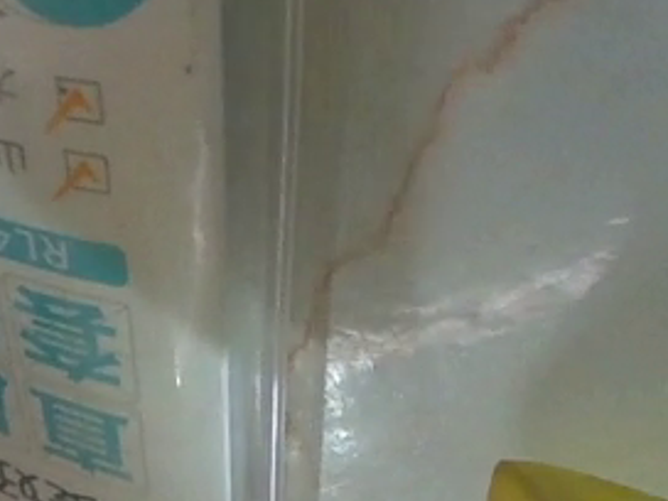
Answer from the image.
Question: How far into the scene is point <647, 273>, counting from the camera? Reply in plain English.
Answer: Around 8.3 centimetres.

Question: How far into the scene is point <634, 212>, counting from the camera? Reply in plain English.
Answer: Around 8.0 centimetres.

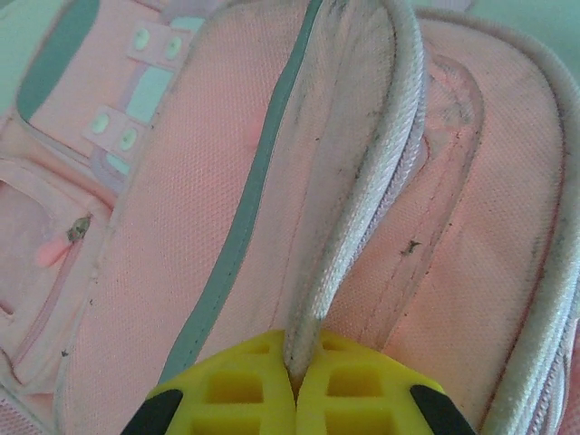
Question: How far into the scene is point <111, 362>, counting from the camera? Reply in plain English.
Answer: Around 13.9 centimetres.

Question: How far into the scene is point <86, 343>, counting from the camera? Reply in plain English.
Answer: Around 14.2 centimetres.

